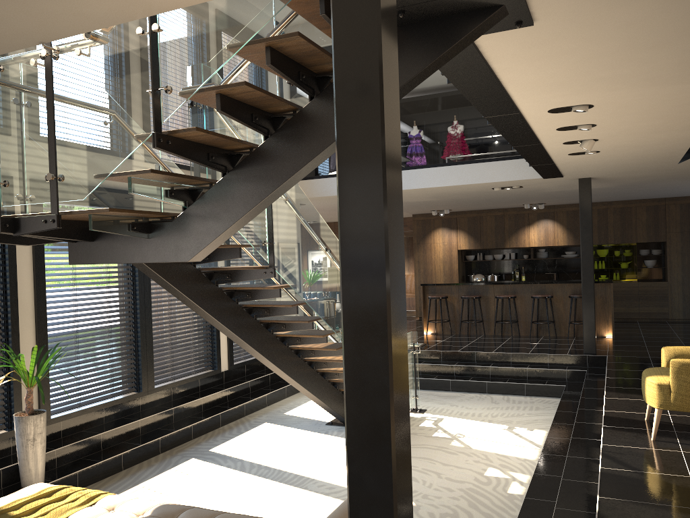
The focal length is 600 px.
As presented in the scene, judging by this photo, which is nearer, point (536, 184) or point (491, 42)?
point (491, 42)

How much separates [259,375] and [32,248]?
4240mm

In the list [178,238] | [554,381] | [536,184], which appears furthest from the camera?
[536,184]

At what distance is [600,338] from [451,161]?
62.9 feet

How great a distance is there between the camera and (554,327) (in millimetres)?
11136

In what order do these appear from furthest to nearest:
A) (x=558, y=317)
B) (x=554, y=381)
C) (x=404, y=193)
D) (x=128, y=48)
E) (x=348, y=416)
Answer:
(x=558, y=317) → (x=404, y=193) → (x=554, y=381) → (x=128, y=48) → (x=348, y=416)

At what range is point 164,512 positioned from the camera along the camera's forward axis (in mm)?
3016

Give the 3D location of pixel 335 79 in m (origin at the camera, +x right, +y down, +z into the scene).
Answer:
(-0.03, -0.63, 2.01)

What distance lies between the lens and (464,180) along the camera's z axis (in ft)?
31.0

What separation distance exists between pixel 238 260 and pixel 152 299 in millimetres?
1730

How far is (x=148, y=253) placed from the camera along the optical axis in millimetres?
3589

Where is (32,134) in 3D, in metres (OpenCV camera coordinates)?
(-1.71, -0.73, 3.27)

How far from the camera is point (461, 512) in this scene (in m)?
4.91

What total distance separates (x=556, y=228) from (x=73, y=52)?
12.5m

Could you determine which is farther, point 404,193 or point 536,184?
point 404,193

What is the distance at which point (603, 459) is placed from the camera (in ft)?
14.6

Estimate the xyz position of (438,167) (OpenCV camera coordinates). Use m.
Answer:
(1.50, -1.60, 9.63)

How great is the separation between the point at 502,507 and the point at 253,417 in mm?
4120

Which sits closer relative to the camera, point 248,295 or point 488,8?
point 488,8

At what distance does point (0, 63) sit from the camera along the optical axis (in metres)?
3.37

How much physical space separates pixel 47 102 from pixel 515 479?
16.1 ft

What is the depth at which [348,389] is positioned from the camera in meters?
2.02

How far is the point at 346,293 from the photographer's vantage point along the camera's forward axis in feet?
6.61
